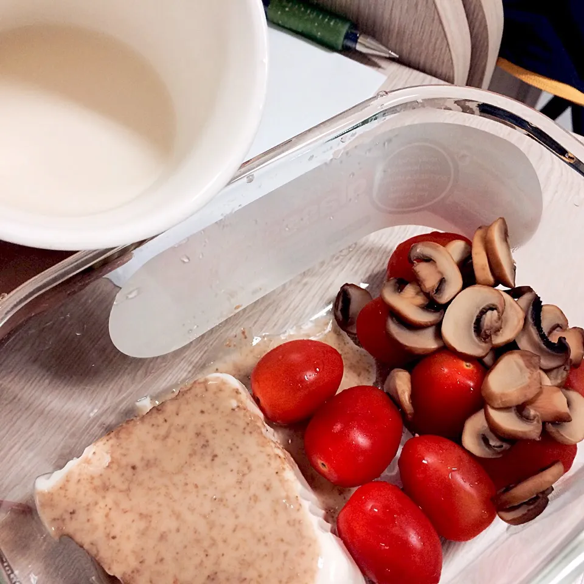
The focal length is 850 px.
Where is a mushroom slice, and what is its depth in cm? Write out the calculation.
Position in the image: (539, 336)
Opposite edges: (521, 296), (555, 367)
Span in the image = sqrt((555 - 521)^2 + (367 - 296)^2) = 79 px
Real span: about 2.4 cm
Depth = focal length * real span / span in the image = 850 * 2.4 / 79 = 25.8 cm
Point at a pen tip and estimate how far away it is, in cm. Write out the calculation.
Position in the image: (374, 47)
Opposite edges: (357, 40), (398, 58)
Span in the image = sqrt((398 - 357)^2 + (58 - 40)^2) = 45 px
Real span: about 1.5 cm
Depth = focal length * real span / span in the image = 850 * 1.5 / 45 = 28.3 cm
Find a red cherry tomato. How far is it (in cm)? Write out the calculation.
Position in the image: (448, 486)
Opposite edges: (410, 439), (482, 530)
Span in the image = sqrt((482 - 410)^2 + (530 - 439)^2) = 116 px
Real span: about 3.4 cm
Depth = focal length * real span / span in the image = 850 * 3.4 / 116 = 24.9 cm
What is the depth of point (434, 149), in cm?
28.3
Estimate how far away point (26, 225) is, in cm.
18.5
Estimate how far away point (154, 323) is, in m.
0.28
